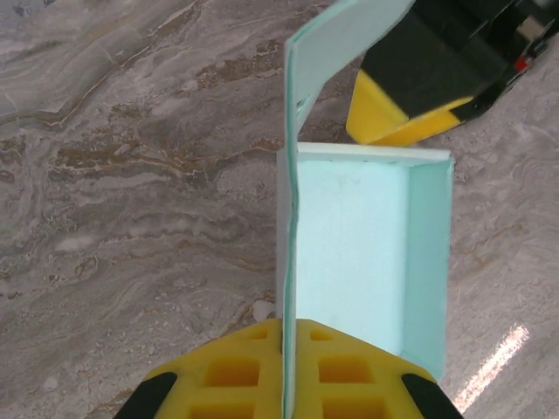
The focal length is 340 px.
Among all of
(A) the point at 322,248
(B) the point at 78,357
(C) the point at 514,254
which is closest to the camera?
(A) the point at 322,248

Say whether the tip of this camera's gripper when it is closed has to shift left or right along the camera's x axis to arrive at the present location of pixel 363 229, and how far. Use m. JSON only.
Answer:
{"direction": "right", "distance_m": 0.048}

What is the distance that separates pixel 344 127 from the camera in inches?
13.26

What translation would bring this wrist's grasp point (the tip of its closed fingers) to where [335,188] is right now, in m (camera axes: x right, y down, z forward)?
(0.030, -0.048, 0.115)

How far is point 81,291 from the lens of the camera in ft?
0.96

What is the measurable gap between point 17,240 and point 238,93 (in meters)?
0.25

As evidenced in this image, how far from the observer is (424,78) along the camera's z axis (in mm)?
160

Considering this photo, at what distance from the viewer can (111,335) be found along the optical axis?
0.930 feet

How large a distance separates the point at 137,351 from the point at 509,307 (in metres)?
0.31

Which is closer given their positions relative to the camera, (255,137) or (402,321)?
(402,321)

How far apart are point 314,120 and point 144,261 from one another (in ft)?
0.68

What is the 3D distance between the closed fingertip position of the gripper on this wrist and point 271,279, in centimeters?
20.5

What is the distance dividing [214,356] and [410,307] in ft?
0.58

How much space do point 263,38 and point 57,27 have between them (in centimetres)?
22.8

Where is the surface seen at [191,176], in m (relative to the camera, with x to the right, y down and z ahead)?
(-0.087, -0.031, 0.323)

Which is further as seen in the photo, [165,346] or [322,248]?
[165,346]

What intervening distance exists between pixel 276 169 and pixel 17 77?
0.29m

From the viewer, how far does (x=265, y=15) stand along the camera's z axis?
0.38 meters

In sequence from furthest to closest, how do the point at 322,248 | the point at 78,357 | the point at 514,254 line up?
the point at 514,254
the point at 78,357
the point at 322,248

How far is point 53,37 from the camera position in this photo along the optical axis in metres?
0.37

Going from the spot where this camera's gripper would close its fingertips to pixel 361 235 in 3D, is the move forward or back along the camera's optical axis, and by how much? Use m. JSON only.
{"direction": "forward", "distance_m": 0.118}

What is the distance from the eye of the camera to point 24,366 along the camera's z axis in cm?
27.7

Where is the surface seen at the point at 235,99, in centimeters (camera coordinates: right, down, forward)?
(-4.9, -11.2, 34.7)

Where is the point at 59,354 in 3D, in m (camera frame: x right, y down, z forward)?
(-0.185, 0.119, 0.279)

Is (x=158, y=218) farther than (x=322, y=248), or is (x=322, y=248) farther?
(x=158, y=218)

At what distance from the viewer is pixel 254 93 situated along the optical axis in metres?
0.35

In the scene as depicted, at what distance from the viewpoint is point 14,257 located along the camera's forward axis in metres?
0.30
